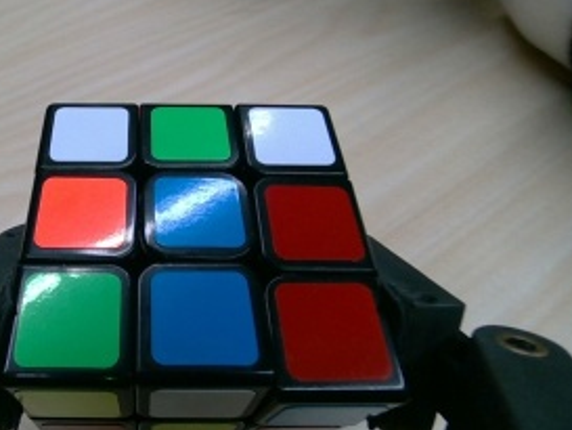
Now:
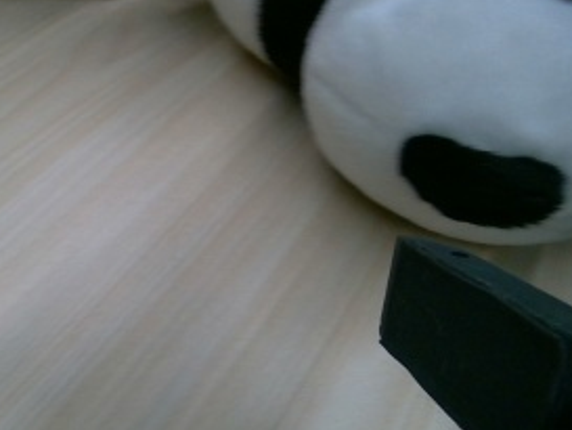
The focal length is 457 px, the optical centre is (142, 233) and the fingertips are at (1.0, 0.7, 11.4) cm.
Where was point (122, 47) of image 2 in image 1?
[384, 22]
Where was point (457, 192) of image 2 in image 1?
out of view
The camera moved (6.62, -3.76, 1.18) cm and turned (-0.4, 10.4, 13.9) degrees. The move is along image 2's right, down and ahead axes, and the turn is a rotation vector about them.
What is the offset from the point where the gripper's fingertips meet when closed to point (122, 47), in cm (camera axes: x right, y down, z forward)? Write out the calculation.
Match in image 1: (384, 22)
Lens distortion: small
Without the rotation = (384, 22) rotated by (0.4, -10.4, -13.9) degrees = (235, -7)
Disparity in x = 235 - 122 = 113 px
Pixels from centre = 235 - 142 = 93 px
Depth = (focal length × move right - pixels from centre × move ahead) / disparity = (457 × 6.62 - 93 × 1.18) / 113 = (3025.34 - 109.74) / 113 = 2915.6 / 113 = 25.8 cm
Right of the camera = (x - centre x) × depth / focal length = (122 - 142) × 25.8 / 457 = -1.1 cm
Down from the camera = (y - centre y) × depth / focal length = (47 - 233) × 25.8 / 457 = -10.5 cm
From the fingertips = (right, down, depth) - fingertips = (-1.1, -10.5, 25.8) - (1.0, 0.7, 11.4) = (-2.1, -11.2, 14.4) cm
Is that point where the fingertips would close? no
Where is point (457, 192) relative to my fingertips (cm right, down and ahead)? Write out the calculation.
Match in image 1: out of view, so can't triangulate
Depth ≈ 14.2 cm
Right of the camera = (x - centre x) × depth / focal length = (457 - 142) × 14.2 / 457 = 9.8 cm
Down from the camera = (y - centre y) × depth / focal length = (192 - 233) × 14.2 / 457 = -1.3 cm
From the fingertips = (right, down, depth) - fingertips = (9.8, -1.3, 14.2) - (1.0, 0.7, 11.4) = (8.8, -2.0, 2.8) cm
Is that point where the fingertips would close? no
